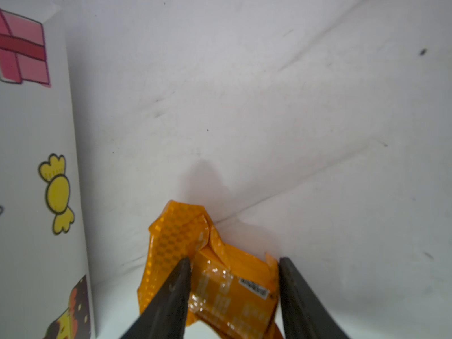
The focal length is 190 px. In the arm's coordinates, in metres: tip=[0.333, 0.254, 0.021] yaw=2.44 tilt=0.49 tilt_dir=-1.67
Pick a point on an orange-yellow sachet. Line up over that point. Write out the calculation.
Orange-yellow sachet: at (235, 284)
Where the gripper would land: (231, 268)
Offset right in the picture: about 0.005 m
Offset up in the picture: about 0.000 m
Picture right, in the arm's axes = (cos(yaw), sin(yaw)) = (cos(2.44), sin(2.44)) = (-0.764, 0.645)
Picture up, in the arm's axes = (-sin(yaw), cos(yaw)) = (-0.645, -0.764)
Move = offset right * picture right + offset up * picture up = 0.005 * (-0.764, 0.645) + 0.000 * (-0.645, -0.764) = (-0.004, 0.003) m
Target = tip + move = (0.333, 0.254) + (-0.004, 0.003) = (0.329, 0.257) m
Distance to move = sqrt((-0.004)^2 + 0.003^2) = 0.005 m
Lined up already (within 0.02 m)? 0.005 < 0.02, so yes
